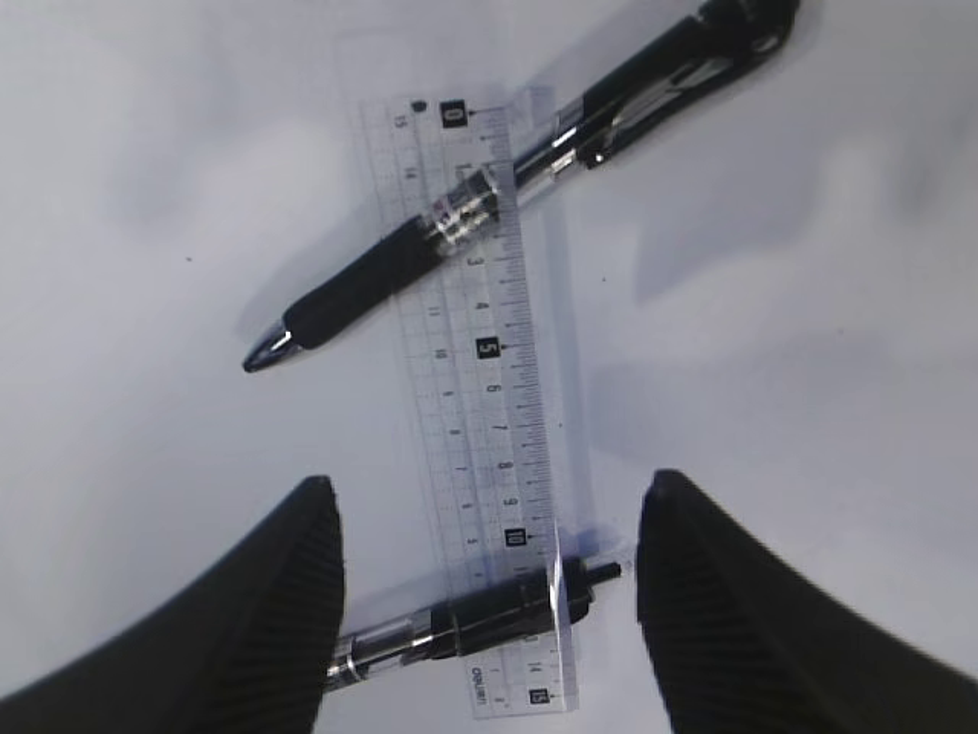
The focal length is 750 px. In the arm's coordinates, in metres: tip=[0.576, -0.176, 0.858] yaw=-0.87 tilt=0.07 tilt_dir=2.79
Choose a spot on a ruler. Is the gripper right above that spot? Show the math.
Ruler: pixel (466, 320)
Going straight down, the gripper lands at: (494, 350)
Offset right in the picture ≈ -0.006 m
Offset up in the picture ≈ 0.007 m
Picture right, in the arm's axes = (cos(yaw), sin(yaw)) = (cos(-0.87), sin(-0.87)) = (0.645, -0.764)
Picture up, in the arm's axes = (-sin(yaw), cos(yaw)) = (0.764, 0.645)
Move = offset right · picture right + offset up · picture up = -0.006 · (0.645, -0.764) + 0.007 · (0.764, 0.645) = (0.001, 0.009) m
Target = tip + move = (0.576, -0.176) + (0.001, 0.009) = (0.577, -0.167) m
Distance to move = √(0.001² + 0.009²) = 0.009 m
Lined up (within 0.02 m)? 0.009 < 0.02, so yes
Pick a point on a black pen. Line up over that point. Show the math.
Black pen: pixel (722, 42)
Going straight down, the gripper lands at: (494, 350)
Offset right in the picture ≈ 0.043 m
Offset up in the picture ≈ 0.063 m
Picture right, in the arm's axes = (cos(yaw), sin(yaw)) = (cos(-0.87), sin(-0.87)) = (0.645, -0.764)
Picture up, in the arm's axes = (-sin(yaw), cos(yaw)) = (0.764, 0.645)
Move = offset right · picture right + offset up · picture up = 0.043 · (0.645, -0.764) + 0.063 · (0.764, 0.645) = (0.076, 0.008) m
Target = tip + move = (0.576, -0.176) + (0.076, 0.008) = (0.652, -0.168) m
Distance to move = √(0.076² + 0.008²) = 0.076 m
Lined up before moving (within 0.02 m)? 0.076 ≥ 0.02, so no
